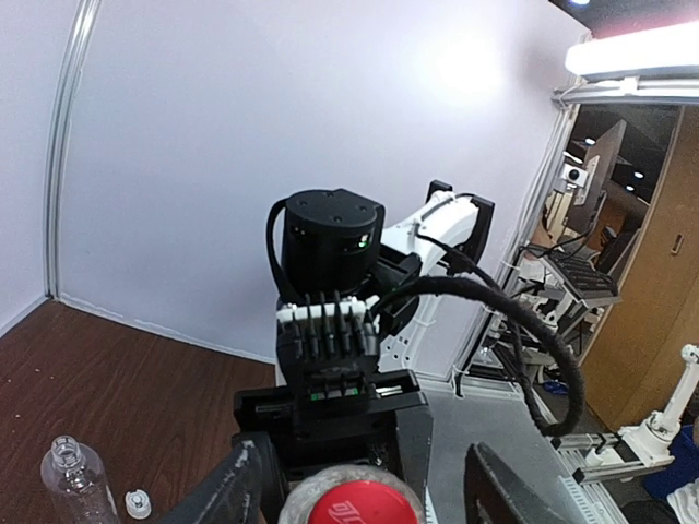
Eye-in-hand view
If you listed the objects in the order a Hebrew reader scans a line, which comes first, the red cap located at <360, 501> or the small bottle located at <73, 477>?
the red cap
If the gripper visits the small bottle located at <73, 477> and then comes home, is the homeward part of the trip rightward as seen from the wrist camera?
yes
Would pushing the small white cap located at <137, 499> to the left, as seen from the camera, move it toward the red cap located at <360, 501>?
no
